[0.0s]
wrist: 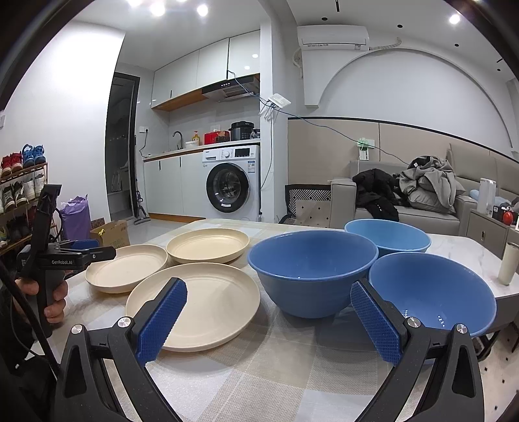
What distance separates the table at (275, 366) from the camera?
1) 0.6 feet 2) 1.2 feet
1) 0.6 feet
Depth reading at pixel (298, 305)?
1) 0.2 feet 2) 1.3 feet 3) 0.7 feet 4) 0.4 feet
3) 0.7 feet
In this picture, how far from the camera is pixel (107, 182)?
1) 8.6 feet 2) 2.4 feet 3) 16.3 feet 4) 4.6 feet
1) 8.6 feet
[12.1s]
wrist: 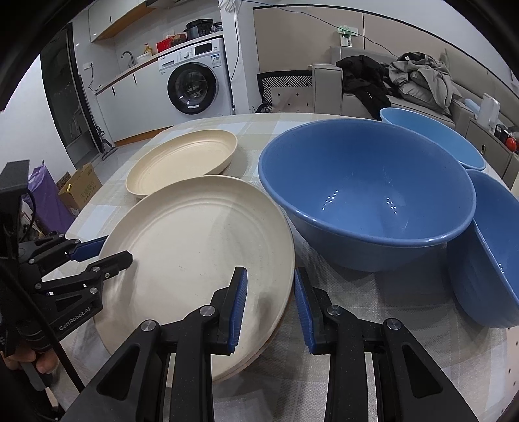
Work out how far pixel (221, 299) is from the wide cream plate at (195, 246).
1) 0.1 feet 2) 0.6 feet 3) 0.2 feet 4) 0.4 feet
4) 0.4 feet
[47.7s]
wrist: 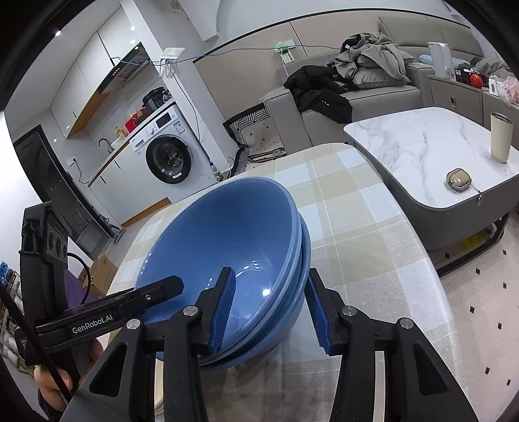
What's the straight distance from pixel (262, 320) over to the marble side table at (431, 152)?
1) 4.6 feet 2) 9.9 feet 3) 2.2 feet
3) 2.2 feet
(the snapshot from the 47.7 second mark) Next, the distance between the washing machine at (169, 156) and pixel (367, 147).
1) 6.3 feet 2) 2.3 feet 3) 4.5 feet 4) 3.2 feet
1) 6.3 feet
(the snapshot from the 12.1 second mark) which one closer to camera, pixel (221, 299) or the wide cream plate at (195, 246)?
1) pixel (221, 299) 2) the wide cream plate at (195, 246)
1) pixel (221, 299)
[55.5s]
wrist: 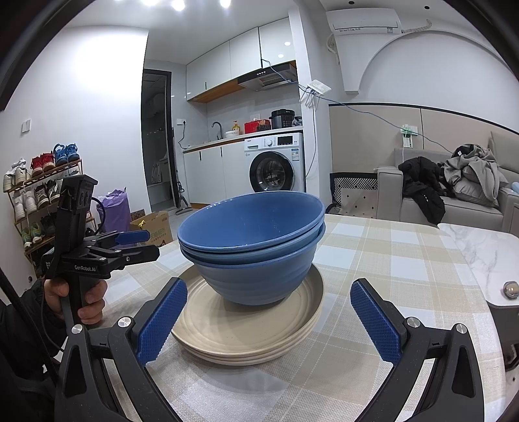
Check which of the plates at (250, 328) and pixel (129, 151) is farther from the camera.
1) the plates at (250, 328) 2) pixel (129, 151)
2) pixel (129, 151)
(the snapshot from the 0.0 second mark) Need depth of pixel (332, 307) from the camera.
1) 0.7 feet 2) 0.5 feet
1) 0.7 feet
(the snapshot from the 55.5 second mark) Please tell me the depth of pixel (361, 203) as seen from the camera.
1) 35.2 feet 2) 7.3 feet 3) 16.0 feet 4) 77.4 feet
2) 7.3 feet
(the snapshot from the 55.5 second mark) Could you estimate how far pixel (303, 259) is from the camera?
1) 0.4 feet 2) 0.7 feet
2) 0.7 feet
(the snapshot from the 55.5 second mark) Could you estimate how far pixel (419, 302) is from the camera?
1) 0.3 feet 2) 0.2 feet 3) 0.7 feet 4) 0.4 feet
3) 0.7 feet
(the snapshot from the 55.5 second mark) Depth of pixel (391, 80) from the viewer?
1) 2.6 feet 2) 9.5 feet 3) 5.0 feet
3) 5.0 feet
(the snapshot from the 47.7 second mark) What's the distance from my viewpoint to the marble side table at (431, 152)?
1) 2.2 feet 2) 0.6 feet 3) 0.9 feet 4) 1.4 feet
4) 1.4 feet
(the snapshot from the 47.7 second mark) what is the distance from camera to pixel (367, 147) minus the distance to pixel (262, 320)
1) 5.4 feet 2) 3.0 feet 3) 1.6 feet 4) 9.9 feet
3) 1.6 feet
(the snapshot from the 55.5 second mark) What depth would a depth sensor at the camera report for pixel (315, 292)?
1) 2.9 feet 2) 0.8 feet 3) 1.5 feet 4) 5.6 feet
2) 0.8 feet
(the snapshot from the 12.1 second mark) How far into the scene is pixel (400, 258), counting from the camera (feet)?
0.3 feet
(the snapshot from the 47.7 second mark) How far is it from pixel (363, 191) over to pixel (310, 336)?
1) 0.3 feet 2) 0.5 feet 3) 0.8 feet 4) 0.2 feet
3) 0.8 feet
